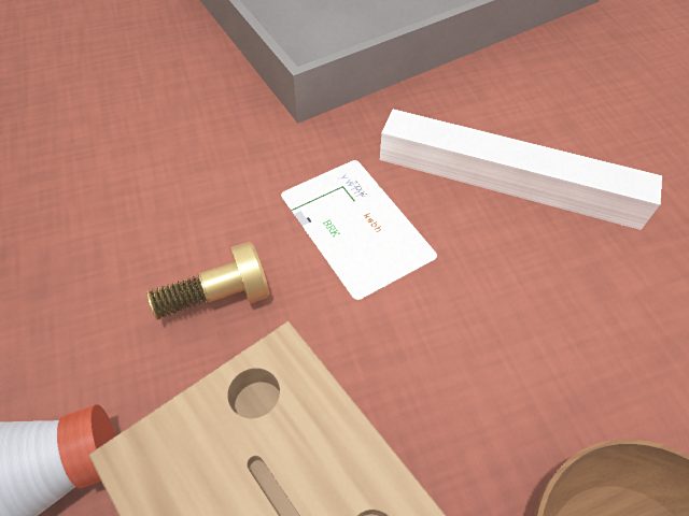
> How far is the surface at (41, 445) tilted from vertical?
71 degrees
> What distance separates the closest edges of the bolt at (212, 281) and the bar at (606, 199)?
105 millimetres
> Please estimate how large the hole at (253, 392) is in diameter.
18 millimetres
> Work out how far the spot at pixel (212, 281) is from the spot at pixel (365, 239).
89 millimetres
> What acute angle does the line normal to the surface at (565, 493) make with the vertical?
52 degrees
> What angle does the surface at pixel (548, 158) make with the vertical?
90 degrees
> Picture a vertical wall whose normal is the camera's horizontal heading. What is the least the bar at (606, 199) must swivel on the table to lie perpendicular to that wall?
70 degrees
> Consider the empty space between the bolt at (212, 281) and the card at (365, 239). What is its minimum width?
35 millimetres
